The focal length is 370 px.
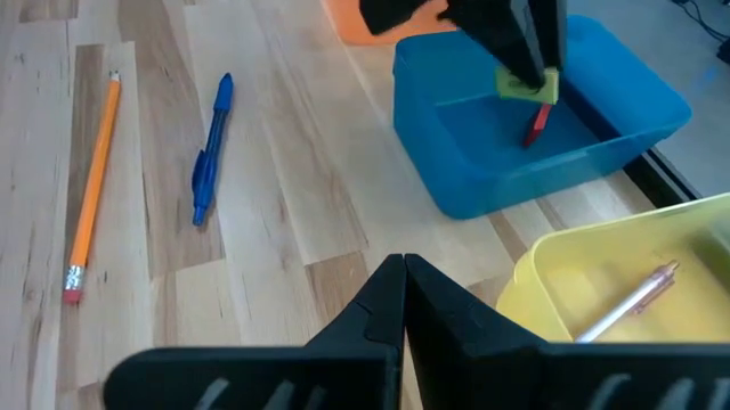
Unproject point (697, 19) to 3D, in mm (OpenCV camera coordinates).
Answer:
(2055, -1177, 2316)

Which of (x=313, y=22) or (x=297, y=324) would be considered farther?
(x=313, y=22)

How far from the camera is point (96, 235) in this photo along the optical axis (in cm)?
22.4

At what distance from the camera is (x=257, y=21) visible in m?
0.356

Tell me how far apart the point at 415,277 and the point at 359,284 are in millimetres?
146

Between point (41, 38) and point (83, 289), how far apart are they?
0.796 ft

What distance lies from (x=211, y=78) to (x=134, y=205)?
130mm

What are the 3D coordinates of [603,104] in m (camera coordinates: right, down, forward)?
(0.198, -0.087, 0.312)

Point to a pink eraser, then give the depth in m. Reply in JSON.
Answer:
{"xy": [536, 123], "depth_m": 0.295}

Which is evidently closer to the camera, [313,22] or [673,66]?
[313,22]

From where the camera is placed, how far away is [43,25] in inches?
12.44

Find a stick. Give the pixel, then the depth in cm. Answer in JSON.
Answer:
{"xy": [626, 302], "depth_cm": 23.6}

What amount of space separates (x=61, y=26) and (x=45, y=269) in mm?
235

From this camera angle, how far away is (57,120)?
0.872 ft

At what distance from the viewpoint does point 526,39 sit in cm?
18.7

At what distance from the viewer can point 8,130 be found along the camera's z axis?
0.256 meters

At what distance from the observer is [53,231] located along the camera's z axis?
0.222m

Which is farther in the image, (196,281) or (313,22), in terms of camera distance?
(313,22)

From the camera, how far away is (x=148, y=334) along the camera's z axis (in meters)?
0.198
